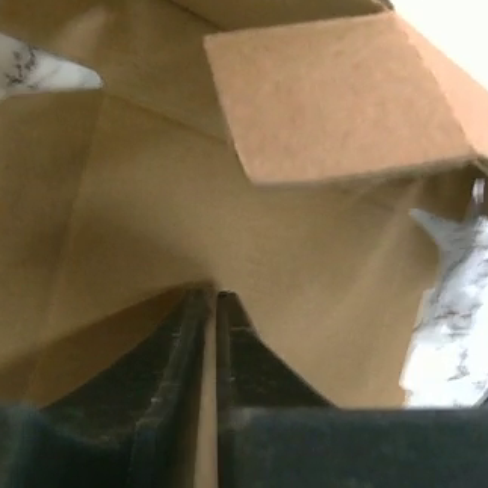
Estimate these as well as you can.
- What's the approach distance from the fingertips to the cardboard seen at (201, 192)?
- 2.3 cm or so.
